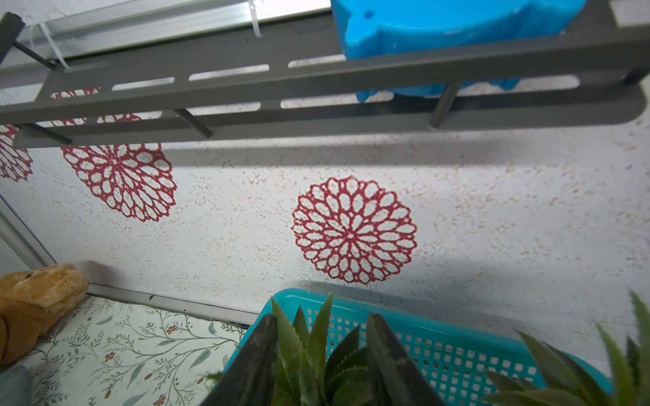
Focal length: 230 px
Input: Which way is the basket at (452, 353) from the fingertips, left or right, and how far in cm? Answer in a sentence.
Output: The left/right displacement of the basket at (452, 353) relative to the tool tip is 14.5 centimetres to the right.
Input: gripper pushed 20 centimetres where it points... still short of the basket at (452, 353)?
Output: no
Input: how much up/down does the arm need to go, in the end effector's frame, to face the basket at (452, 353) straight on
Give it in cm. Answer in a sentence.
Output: For the arm to point straight at the basket at (452, 353), its up/down shift in the gripper's own frame is 17.2 centimetres down.
